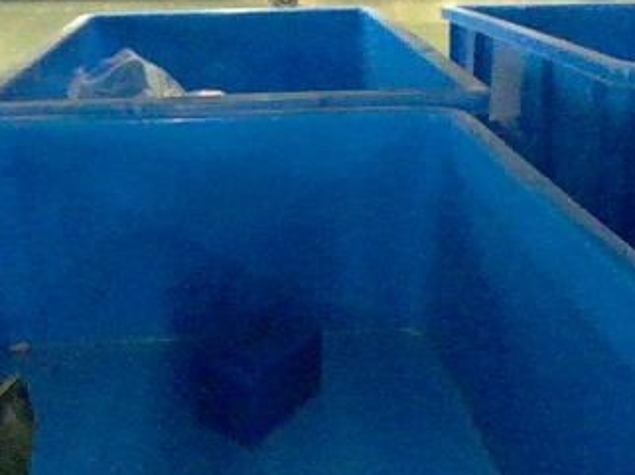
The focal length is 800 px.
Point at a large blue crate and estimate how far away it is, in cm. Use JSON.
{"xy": [225, 56], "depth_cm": 94.0}
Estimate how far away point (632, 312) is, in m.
0.27
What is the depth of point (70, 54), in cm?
78.3
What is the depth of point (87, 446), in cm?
44.1
